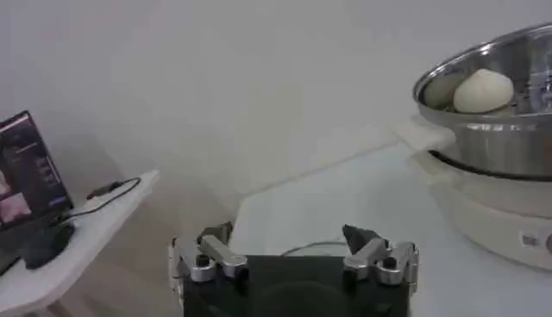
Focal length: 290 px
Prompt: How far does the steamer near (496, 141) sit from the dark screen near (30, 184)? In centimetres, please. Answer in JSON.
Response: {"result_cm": 94.5}

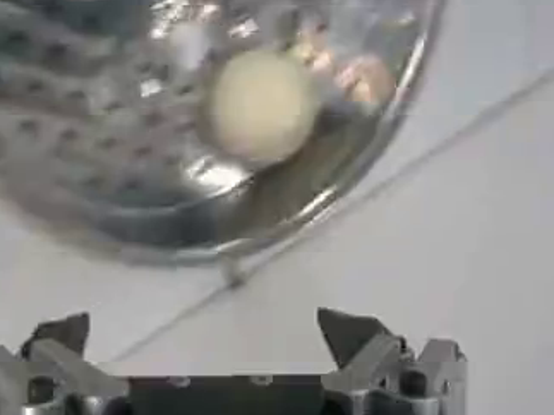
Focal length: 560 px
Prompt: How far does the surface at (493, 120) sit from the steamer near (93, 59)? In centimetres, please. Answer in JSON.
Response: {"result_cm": 59.2}

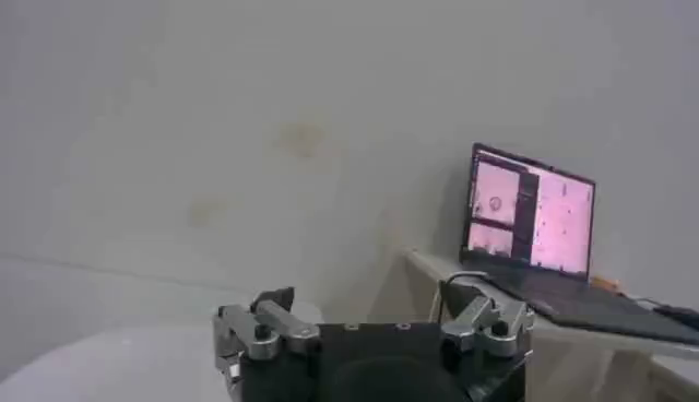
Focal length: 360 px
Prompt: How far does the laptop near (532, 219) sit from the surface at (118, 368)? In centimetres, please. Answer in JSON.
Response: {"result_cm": 77.8}

